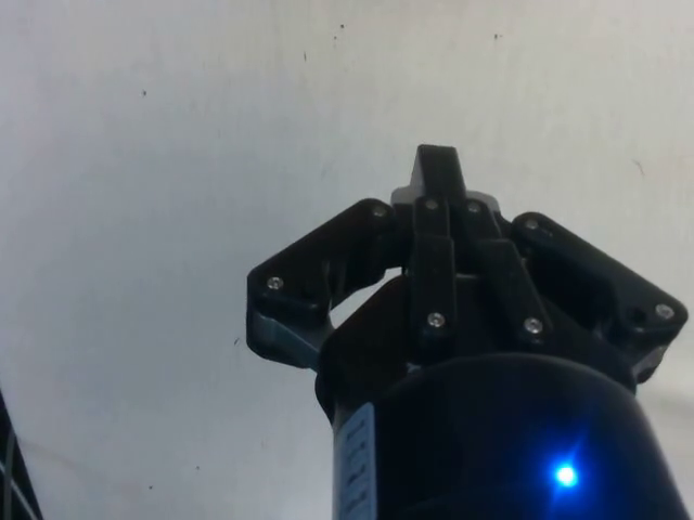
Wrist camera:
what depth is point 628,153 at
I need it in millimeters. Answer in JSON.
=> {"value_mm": 489}
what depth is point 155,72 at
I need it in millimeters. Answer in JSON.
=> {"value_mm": 463}
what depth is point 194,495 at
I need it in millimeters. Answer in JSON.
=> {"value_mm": 705}
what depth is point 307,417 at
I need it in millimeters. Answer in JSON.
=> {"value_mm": 638}
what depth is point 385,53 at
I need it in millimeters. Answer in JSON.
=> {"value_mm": 454}
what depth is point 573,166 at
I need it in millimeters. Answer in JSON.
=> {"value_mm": 495}
